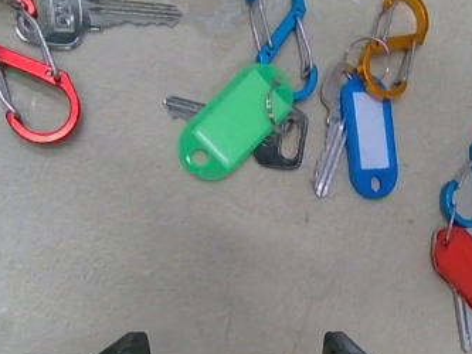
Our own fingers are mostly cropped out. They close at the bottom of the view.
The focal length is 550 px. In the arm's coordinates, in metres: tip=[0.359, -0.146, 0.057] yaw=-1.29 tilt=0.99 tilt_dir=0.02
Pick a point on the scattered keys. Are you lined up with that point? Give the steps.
Scattered keys: at (287, 153)
Going straight down, the gripper lands at: (194, 339)
Gap right in the picture ≈ 0.033 m
Gap up in the picture ≈ 0.067 m
Picture right, in the arm's axes = (cos(yaw), sin(yaw)) = (cos(-1.29), sin(-1.29)) = (0.277, -0.961)
Picture up, in the arm's axes = (-sin(yaw), cos(yaw)) = (0.961, 0.277)
Move = gap right * picture right + gap up * picture up = 0.033 * (0.277, -0.961) + 0.067 * (0.961, 0.277) = (0.074, -0.013) m
New position = tip + move = (0.359, -0.146) + (0.074, -0.013) = (0.433, -0.159) m
Length of the move = sqrt(0.074^2 + (-0.013)^2) = 0.075 m
Lined up (within 0.02 m)? 0.075 >= 0.02, so no
